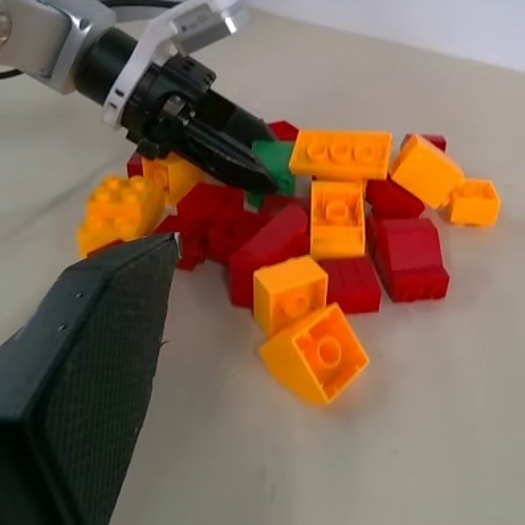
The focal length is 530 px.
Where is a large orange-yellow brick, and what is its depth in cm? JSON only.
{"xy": [426, 170], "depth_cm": 33.7}
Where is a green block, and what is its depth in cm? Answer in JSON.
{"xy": [272, 153], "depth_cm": 35.0}
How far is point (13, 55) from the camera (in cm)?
28.7
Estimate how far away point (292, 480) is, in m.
0.20
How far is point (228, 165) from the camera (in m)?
0.32
